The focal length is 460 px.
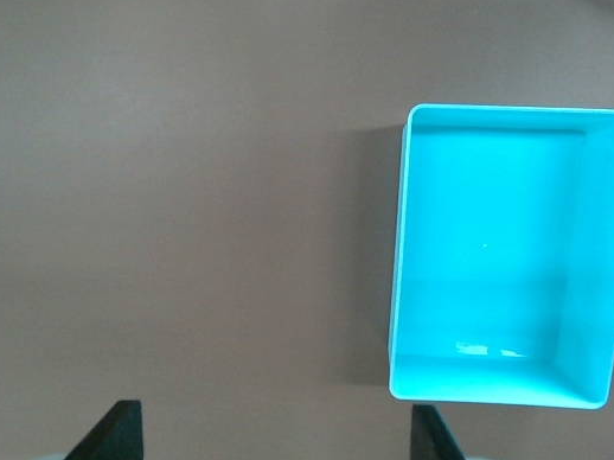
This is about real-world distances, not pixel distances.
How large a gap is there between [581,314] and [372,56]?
402 mm

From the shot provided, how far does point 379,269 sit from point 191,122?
301mm

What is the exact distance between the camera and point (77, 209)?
59.9 cm

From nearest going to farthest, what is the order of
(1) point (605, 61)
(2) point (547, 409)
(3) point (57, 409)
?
1. (1) point (605, 61)
2. (2) point (547, 409)
3. (3) point (57, 409)

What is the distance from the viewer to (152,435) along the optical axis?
64.3 centimetres

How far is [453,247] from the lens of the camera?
0.581m

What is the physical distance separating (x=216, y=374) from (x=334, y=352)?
0.543ft

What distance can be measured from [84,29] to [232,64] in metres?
0.187

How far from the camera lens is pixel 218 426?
2.083 ft

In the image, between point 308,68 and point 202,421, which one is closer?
point 308,68

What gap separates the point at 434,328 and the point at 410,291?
0.061 metres

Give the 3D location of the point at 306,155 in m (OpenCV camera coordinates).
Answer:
(-0.001, -0.091, 0.573)

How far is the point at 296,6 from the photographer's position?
1.796 ft

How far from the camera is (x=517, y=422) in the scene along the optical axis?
0.609 metres

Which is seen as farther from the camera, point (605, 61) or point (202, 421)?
point (202, 421)

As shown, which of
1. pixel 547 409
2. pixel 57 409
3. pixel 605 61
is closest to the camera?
pixel 605 61

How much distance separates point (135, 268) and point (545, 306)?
539 mm

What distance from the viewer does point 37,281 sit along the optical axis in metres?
0.617

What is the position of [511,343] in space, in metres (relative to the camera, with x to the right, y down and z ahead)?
(0.270, 0.149, 0.595)

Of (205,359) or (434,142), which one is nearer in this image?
(434,142)

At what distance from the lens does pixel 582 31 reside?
1.749 feet

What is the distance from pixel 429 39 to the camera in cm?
54.5

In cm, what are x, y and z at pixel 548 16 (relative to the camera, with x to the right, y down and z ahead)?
(28.0, -24.8, 53.3)
